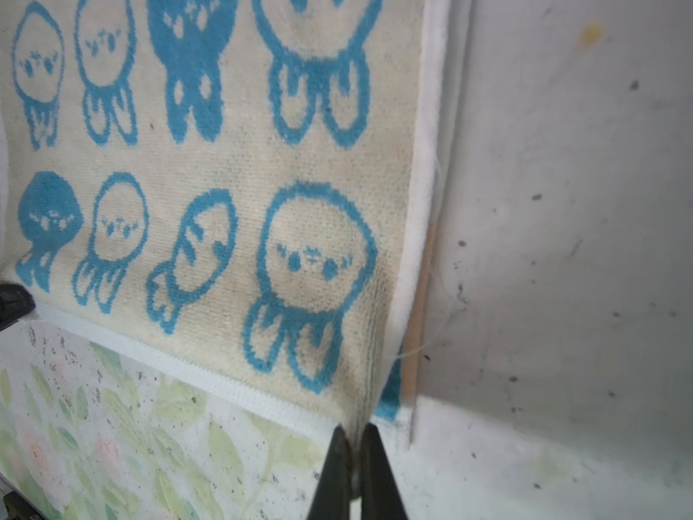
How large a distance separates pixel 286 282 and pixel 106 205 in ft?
0.38

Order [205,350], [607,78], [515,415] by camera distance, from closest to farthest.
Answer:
[607,78] < [515,415] < [205,350]

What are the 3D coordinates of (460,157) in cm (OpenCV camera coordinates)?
(3.4, -2.8, 8.6)

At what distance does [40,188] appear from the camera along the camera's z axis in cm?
18.4

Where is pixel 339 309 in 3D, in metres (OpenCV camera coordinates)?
(-0.002, 0.016, 0.101)

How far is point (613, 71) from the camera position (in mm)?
70

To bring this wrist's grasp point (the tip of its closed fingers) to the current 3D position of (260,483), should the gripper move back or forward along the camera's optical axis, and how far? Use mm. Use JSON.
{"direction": "forward", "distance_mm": 65}

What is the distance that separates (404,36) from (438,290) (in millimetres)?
72

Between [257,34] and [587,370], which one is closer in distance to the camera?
[587,370]

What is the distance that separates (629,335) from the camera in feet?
0.24

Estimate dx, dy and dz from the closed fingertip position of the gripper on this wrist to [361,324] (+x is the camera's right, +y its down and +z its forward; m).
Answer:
(0.003, -0.035, 0.005)

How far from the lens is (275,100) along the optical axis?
10.5 centimetres

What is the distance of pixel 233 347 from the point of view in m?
0.12

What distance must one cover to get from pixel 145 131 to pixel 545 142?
0.518 ft

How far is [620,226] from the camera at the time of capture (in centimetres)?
7.3

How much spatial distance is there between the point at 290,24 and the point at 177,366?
0.14m

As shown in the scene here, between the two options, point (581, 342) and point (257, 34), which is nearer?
point (581, 342)

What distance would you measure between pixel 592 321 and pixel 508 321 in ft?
0.07

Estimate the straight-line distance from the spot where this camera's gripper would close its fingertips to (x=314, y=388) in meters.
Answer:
0.02

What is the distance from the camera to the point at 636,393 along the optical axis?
0.08m

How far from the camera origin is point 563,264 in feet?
0.26

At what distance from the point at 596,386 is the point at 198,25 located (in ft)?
0.58

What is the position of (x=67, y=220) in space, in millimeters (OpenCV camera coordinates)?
(-158, -21, 173)

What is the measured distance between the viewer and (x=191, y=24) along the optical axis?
4.70 inches

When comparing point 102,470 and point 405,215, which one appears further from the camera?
point 102,470

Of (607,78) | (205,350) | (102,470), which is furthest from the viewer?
(102,470)

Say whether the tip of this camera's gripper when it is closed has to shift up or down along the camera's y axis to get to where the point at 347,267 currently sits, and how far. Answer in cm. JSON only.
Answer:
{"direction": "up", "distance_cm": 5.3}
